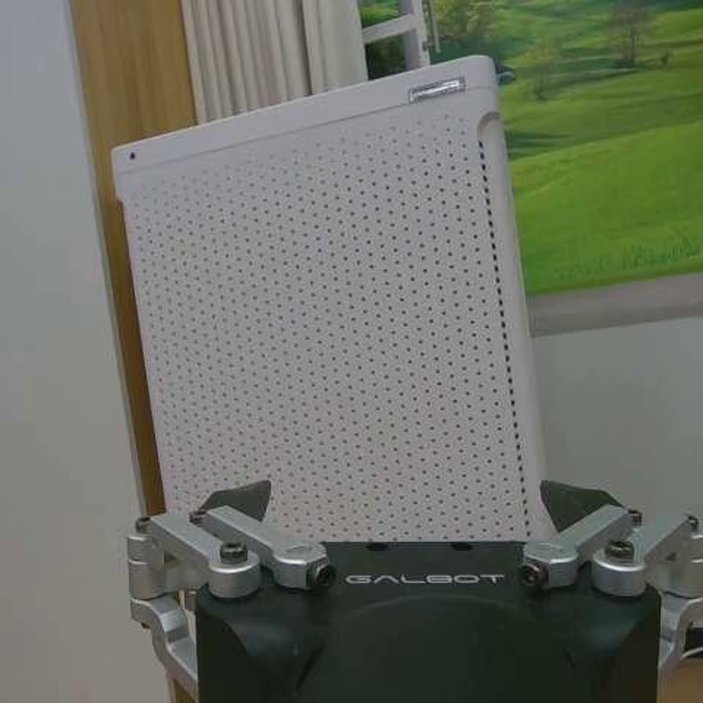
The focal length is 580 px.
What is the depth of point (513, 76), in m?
1.169
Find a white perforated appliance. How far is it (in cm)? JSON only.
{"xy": [324, 252], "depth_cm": 75.7}
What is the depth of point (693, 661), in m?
1.134
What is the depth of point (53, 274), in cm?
90.6
